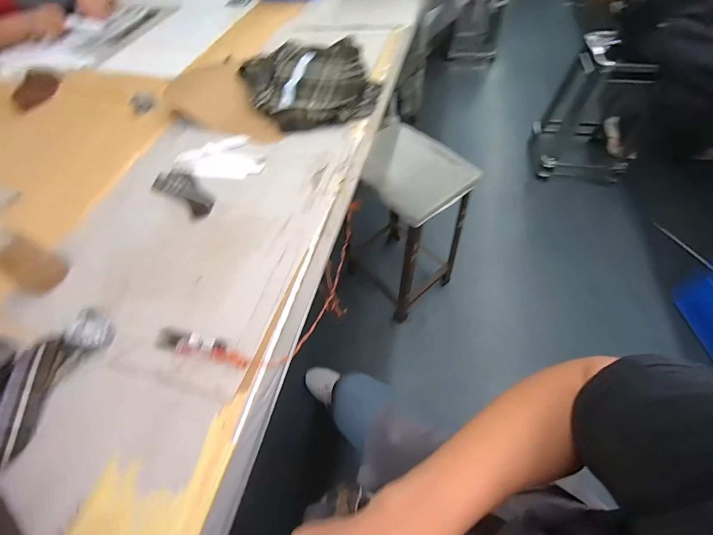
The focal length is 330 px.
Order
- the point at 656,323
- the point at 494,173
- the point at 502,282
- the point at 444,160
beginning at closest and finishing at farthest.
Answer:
the point at 444,160 < the point at 656,323 < the point at 502,282 < the point at 494,173

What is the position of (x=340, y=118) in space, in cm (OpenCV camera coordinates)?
(-3.2, -31.0, 68.9)

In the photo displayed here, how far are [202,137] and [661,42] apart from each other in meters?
1.57

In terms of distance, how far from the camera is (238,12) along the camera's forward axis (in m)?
1.11

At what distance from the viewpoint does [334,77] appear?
75.1cm

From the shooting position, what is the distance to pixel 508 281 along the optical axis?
182.1 centimetres

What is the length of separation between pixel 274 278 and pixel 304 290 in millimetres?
48

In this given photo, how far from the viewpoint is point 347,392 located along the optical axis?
2.198ft

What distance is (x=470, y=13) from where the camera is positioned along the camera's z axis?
200.0 cm

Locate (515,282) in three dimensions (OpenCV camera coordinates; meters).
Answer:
(0.858, 0.080, 1.792)

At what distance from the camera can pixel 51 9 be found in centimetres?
95.3

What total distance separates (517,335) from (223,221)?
1.74m

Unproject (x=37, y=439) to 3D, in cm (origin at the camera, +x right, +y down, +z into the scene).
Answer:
(-37.1, 20.0, 38.7)

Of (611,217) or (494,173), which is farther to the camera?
(494,173)

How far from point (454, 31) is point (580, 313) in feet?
6.01

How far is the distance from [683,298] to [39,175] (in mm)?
1765

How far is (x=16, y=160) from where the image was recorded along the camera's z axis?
2.365ft

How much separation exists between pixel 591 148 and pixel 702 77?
0.40m

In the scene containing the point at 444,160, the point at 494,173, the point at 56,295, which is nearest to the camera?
the point at 56,295

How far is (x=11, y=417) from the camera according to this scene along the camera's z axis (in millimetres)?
388

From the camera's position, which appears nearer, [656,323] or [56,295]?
[56,295]

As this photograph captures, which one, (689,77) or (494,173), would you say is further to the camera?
(494,173)

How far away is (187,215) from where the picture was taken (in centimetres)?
58.4
